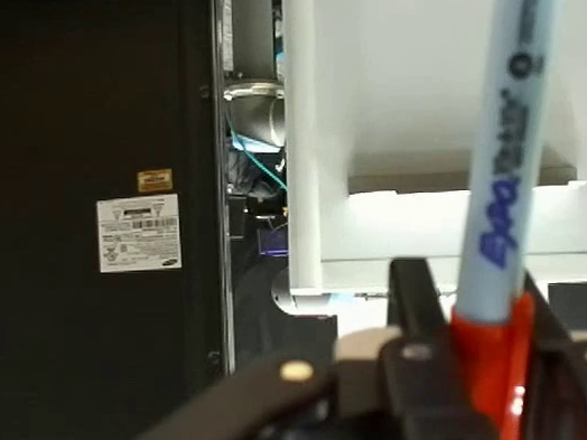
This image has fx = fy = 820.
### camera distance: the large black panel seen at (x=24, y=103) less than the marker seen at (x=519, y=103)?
Nope

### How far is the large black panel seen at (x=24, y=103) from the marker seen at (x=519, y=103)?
0.769 m

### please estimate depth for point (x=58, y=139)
0.810 m

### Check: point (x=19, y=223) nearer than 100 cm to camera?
Yep

